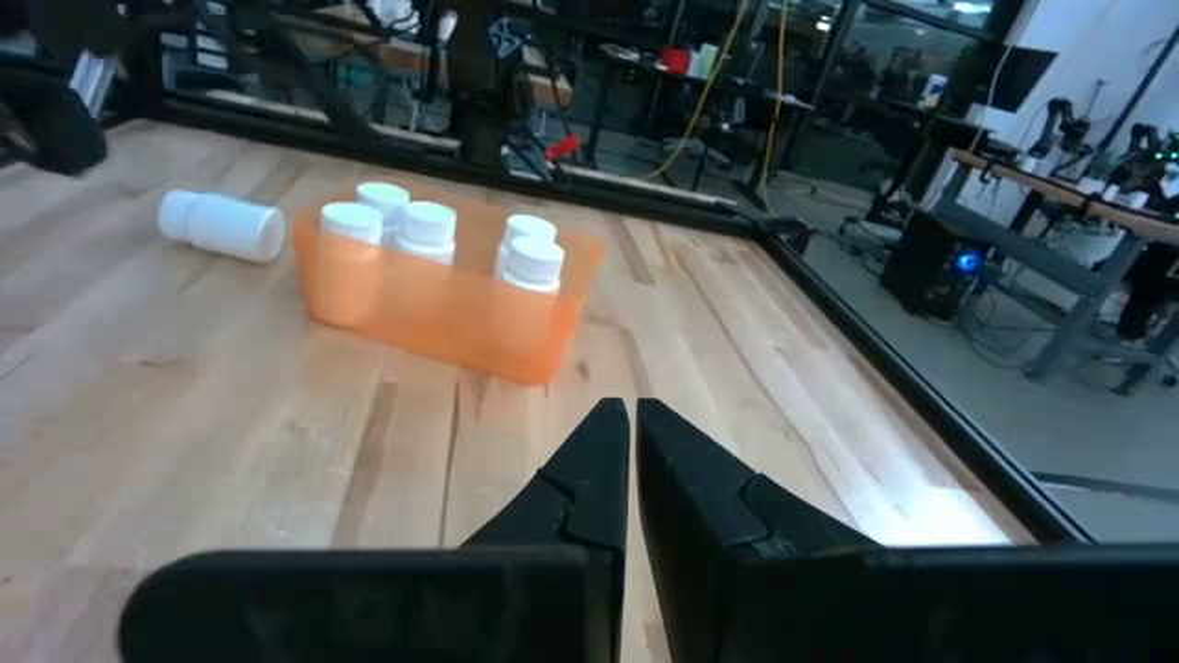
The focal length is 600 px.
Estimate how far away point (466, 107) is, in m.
0.676
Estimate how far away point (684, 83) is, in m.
3.746
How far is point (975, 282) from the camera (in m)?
3.210
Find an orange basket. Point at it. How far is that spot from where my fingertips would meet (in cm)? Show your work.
Where the fingertips would meet: pixel (641, 429), depth ≈ 10.9 cm
Orange basket: pixel (454, 304), depth ≈ 35.8 cm
Forward = object depth − fingertip depth = 35.8 − 10.9 = 24.9 cm
Right of the fingertips ≈ -8.8 cm
Down from the fingertips ≈ -3.2 cm
Straight-line distance = √(forward² + right² + down²) = √(24.9² + (-8.8)² + (-3.2)²) = 26.6 cm
